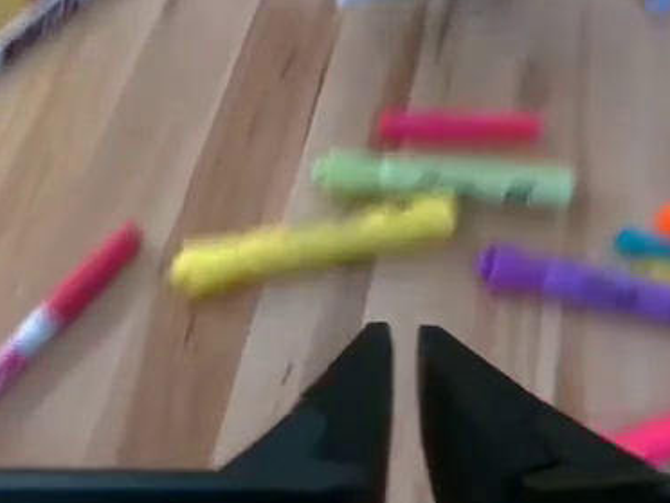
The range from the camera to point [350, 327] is 0.24 m.
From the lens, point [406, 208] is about 0.25 m away.
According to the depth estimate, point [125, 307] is 0.23 m from the camera.
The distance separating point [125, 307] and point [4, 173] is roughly 0.08 m.
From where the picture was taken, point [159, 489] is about 0.03 m away.
